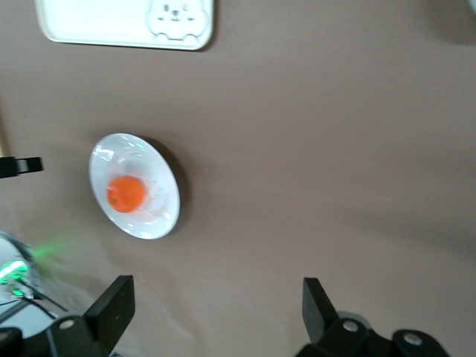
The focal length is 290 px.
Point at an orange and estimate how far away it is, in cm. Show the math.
Location: (126, 190)
Endpoints: (107, 194), (145, 194)
Apparent span = 145 − 107 = 38 px
Actual span ≈ 7.2 cm
Depth = focal length × actual span ÷ apparent span = 290 × 7.2 ÷ 38 = 54.9 cm
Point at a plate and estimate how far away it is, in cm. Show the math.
Location: (120, 154)
Endpoints: (109, 135), (160, 237)
Apparent span = √((160 − 109)² + (237 − 135)²) = 114 px
Actual span ≈ 22.4 cm
Depth = focal length × actual span ÷ apparent span = 290 × 22.4 ÷ 114 = 57.0 cm
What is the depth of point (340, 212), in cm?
45.7
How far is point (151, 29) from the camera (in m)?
0.481
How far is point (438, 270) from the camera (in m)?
0.424
